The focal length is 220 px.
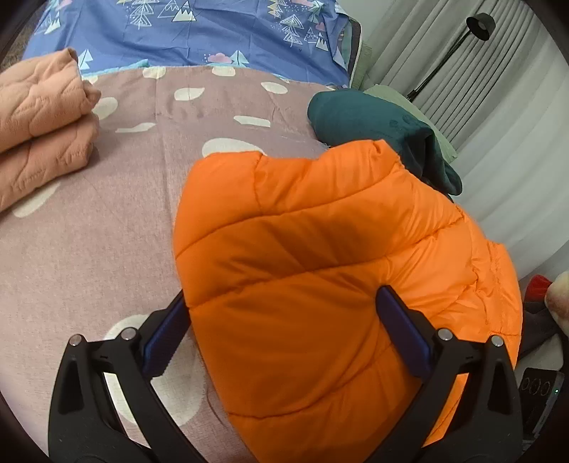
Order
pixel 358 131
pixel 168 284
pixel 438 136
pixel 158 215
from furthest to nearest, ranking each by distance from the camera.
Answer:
pixel 438 136 > pixel 358 131 > pixel 158 215 > pixel 168 284

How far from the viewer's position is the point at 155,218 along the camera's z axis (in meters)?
0.137

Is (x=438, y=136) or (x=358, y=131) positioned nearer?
(x=358, y=131)

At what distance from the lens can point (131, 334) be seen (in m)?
0.060

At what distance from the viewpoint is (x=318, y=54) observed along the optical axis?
0.722 metres

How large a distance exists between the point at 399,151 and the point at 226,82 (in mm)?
418

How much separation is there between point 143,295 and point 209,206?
0.247 feet

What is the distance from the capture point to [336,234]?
0.304 feet

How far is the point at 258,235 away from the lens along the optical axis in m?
0.085

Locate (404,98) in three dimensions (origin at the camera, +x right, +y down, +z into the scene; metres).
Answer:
(0.603, -0.618, 0.812)

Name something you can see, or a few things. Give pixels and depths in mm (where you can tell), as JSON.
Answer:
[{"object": "blue patterned sheet", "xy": [213, 32]}, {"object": "dark green garment", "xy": [376, 131], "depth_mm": 271}, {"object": "folded peach quilted blanket", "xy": [38, 131]}, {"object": "mauve spotted bedspread", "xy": [89, 249]}, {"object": "orange puffer jacket", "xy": [320, 256], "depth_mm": 92}, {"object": "floor lamp", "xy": [473, 28]}]

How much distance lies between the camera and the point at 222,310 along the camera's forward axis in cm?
7.9

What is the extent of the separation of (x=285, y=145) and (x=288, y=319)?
258mm

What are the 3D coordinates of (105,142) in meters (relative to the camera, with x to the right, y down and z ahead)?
(-0.186, -0.085, 0.158)

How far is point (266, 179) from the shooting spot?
89 millimetres

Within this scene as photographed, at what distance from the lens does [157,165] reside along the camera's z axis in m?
0.164

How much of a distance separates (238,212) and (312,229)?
1.22 inches
